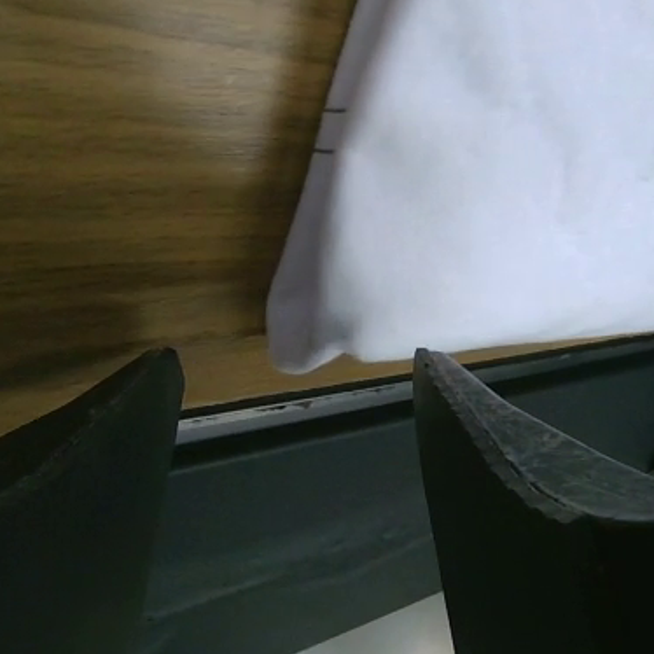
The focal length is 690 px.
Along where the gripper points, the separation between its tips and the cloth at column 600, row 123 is 5.8 cm.
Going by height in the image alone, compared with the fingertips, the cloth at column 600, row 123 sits higher.
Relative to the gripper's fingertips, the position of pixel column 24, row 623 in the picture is lower.
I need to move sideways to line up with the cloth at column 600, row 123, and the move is 7.5 cm to the right.
